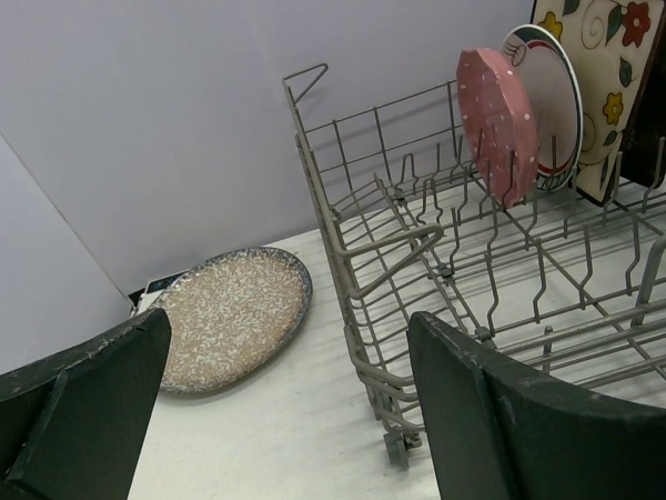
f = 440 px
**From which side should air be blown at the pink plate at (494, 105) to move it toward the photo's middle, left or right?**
right

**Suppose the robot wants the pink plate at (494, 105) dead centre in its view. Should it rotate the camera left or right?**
right

